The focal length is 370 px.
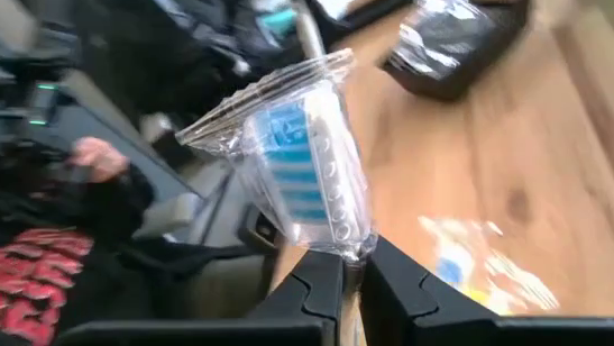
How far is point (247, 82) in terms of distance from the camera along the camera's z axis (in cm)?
82.0

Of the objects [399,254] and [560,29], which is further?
[560,29]

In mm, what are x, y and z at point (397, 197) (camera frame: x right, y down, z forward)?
(92, 25, 364)

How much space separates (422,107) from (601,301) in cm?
26.9

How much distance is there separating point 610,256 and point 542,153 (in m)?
0.10

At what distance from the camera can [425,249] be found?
0.31 metres

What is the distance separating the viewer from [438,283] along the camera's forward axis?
0.07 m

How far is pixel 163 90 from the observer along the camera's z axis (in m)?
1.30

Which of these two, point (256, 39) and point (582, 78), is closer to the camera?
point (582, 78)

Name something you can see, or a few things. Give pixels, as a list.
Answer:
- clear-wrapped stick (300,179)

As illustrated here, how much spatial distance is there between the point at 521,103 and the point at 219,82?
65.7 cm

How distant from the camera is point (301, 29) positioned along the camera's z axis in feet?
2.10

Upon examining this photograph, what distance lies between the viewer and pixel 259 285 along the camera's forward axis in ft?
1.34

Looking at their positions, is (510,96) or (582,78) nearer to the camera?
(582,78)

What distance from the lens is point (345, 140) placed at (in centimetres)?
9.5

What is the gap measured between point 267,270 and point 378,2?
50.6 cm

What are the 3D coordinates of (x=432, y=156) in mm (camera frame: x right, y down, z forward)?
(130, -17, 370)

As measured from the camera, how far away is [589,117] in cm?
29.2
